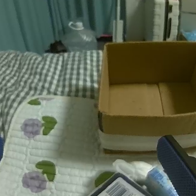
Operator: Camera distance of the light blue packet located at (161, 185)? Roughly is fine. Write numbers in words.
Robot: Twenty-one centimetres
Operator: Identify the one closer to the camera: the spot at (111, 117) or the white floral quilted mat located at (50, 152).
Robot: The spot at (111, 117)
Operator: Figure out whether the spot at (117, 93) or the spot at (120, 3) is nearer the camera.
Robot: The spot at (117, 93)
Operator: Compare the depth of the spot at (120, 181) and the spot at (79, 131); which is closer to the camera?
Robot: The spot at (120, 181)
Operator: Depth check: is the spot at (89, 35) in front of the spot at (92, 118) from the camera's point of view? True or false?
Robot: False
